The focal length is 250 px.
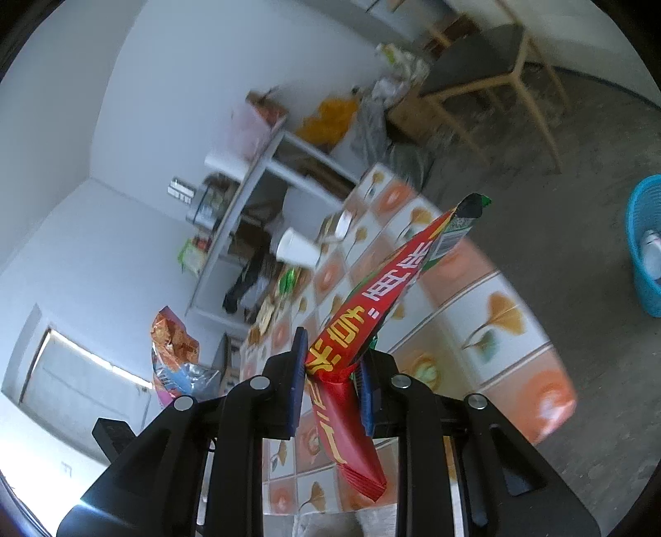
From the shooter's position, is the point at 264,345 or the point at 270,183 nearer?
the point at 264,345

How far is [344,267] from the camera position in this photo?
46.9cm

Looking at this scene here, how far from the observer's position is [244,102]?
82.7 centimetres

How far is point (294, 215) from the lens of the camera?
161.2 centimetres

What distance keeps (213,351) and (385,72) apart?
2.714 meters

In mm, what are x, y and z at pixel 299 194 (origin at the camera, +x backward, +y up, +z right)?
(-1590, 499, -188)

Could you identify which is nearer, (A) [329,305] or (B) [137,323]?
(A) [329,305]

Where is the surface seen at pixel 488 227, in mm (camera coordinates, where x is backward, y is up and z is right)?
(-746, 154, 556)

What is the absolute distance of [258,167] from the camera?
2.990 ft

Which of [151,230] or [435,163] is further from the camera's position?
[151,230]

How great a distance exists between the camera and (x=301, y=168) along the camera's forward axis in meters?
1.706

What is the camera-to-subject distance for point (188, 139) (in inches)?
75.41

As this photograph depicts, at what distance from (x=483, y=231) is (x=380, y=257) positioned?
61.2 centimetres

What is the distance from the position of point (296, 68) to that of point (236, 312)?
1.975 meters

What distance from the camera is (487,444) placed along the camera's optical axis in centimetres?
4.7

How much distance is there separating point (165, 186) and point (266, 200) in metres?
1.273

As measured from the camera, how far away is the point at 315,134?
1603 millimetres

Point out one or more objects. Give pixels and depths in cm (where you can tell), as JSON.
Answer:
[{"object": "red-green wrapper", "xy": [372, 306]}, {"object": "table", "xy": [517, 331], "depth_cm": 17.2}, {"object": "blue basket", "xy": [633, 246]}]
